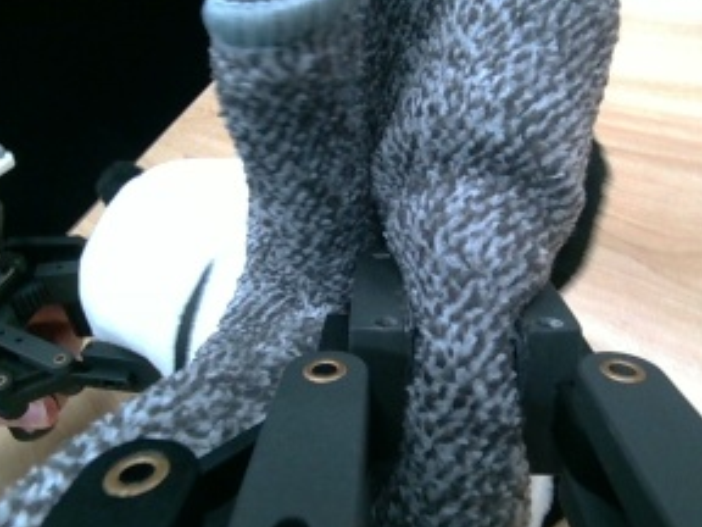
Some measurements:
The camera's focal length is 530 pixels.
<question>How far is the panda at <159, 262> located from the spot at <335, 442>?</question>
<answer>Approximately 0.157m</answer>
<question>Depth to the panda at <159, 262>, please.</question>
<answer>Approximately 0.199m</answer>
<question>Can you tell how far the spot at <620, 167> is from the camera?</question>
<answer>Approximately 0.265m</answer>
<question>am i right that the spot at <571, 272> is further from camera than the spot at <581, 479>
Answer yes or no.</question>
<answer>Yes</answer>
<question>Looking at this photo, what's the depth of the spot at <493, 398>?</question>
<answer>Approximately 0.074m</answer>
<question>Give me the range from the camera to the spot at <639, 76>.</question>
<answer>Approximately 0.291m</answer>
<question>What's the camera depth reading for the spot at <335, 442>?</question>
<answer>Approximately 0.059m</answer>
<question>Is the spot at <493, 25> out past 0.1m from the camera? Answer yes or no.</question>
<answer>No</answer>
